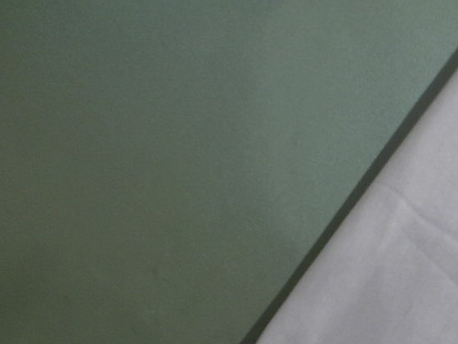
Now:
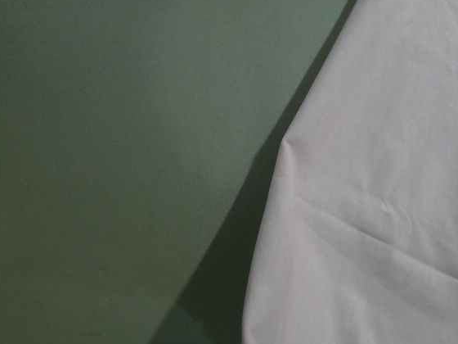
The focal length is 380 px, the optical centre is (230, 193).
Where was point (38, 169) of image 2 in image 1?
[93, 126]
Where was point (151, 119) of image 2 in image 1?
[242, 86]
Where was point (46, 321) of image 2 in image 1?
[72, 320]
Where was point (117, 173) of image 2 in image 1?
[189, 146]
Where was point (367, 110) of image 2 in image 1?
out of view
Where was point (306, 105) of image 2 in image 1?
[444, 95]
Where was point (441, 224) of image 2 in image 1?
out of view
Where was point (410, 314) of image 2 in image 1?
out of view
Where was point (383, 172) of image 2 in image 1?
out of view
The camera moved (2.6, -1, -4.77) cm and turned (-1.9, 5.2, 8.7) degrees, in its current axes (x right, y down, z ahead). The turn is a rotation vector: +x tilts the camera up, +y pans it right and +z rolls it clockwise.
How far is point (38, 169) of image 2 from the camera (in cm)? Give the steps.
Same point in image 1: (93, 126)
Lens distortion: small
Without the rotation = (93, 126) rotated by (1.9, -5.2, -8.7) degrees = (42, 135)
Shift in y = 135 - 169 = -34 px
Pixels from centre = 135 - 193 = -58 px
Depth = (focal length · move down - pixels from centre · move ahead) / shift = (380 · (-1) - (-58) · (-4.77)) / (-34) = (-380 - 276.66) / (-34) = -656.66 / (-34) = 19.3 cm
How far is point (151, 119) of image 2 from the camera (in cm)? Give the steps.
Same point in image 1: (242, 86)
Lens distortion: small
Without the rotation = (242, 86) rotated by (1.9, -5.2, -8.7) degrees = (190, 74)
Shift in y = 74 - 119 = -45 px
Pixels from centre = 74 - 193 = -119 px
Depth = (focal length · move down - pixels from centre · move ahead) / shift = (380 · (-1) - (-119) · (-4.77)) / (-45) = (-380 - 567.63) / (-45) = -947.63 / (-45) = 21.1 cm
